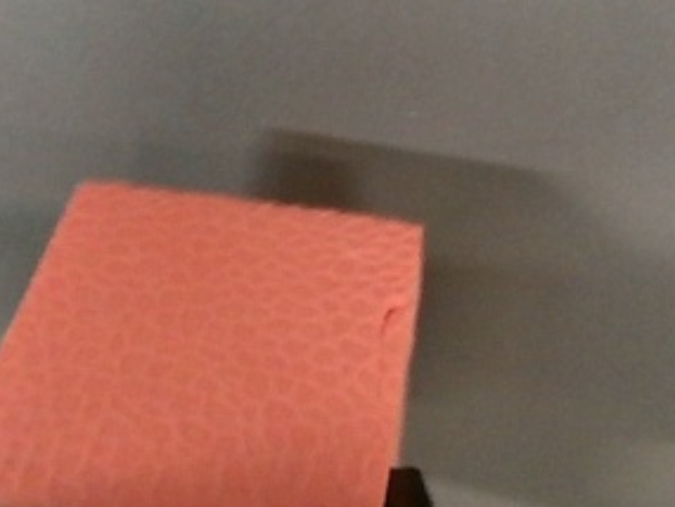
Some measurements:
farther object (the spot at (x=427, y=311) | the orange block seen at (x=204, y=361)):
the spot at (x=427, y=311)
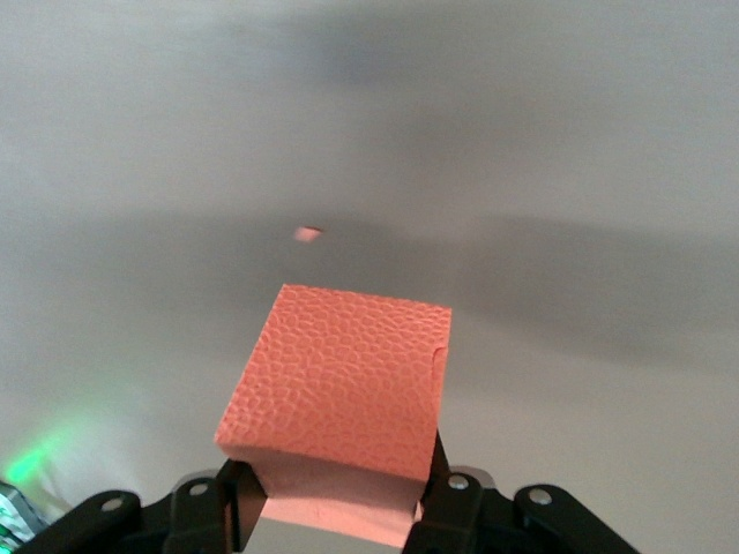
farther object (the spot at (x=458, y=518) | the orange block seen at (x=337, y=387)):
the orange block seen at (x=337, y=387)
